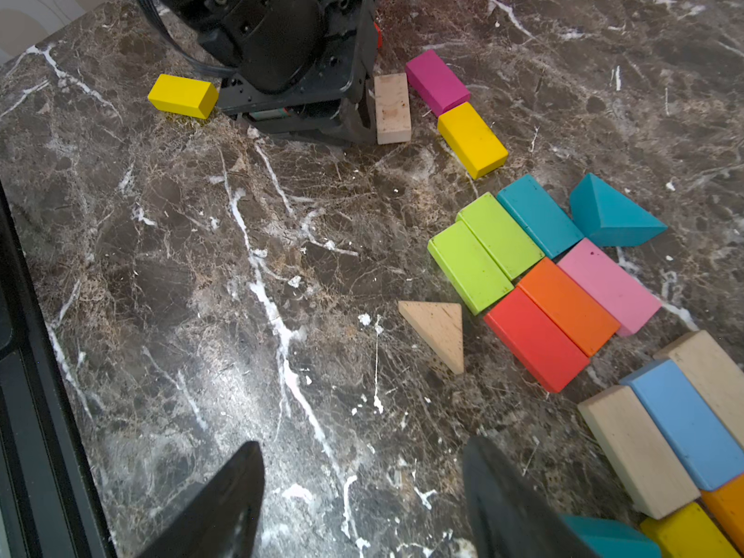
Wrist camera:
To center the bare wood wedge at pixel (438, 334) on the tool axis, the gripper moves 4.4 centimetres right and 3.0 centimetres down.
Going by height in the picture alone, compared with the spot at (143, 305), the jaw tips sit lower.
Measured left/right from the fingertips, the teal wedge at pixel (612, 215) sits 16.1 centimetres right.
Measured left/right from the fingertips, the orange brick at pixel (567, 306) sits 13.2 centimetres right.
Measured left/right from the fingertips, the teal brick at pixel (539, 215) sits 12.5 centimetres right.
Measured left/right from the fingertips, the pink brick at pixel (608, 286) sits 16.0 centimetres right.
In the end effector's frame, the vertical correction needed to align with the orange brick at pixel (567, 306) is 2.1 centimetres down.
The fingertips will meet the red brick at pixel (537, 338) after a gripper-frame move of 11.0 centimetres right, 3.6 centimetres down and 10.3 centimetres forward.
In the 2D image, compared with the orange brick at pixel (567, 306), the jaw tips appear lower.
